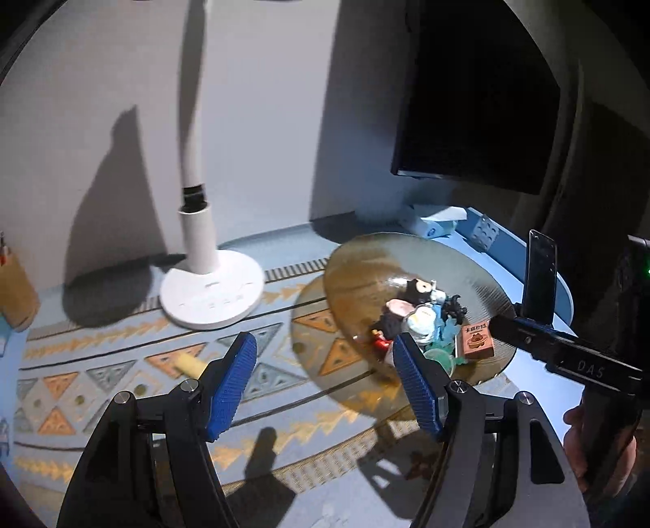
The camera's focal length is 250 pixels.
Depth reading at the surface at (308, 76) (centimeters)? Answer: It's roughly 30 centimetres from the lens.
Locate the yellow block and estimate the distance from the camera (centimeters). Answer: (189, 364), 23 centimetres
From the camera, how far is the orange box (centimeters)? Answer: Roughly 26 centimetres.
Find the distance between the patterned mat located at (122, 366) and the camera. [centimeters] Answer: Depth: 22 centimetres.
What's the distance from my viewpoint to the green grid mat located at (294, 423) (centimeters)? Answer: I can't find the green grid mat in this picture.
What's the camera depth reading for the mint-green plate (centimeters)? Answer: The camera can't see the mint-green plate from here.
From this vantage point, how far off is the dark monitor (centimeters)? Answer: Roughly 33 centimetres from the viewpoint.
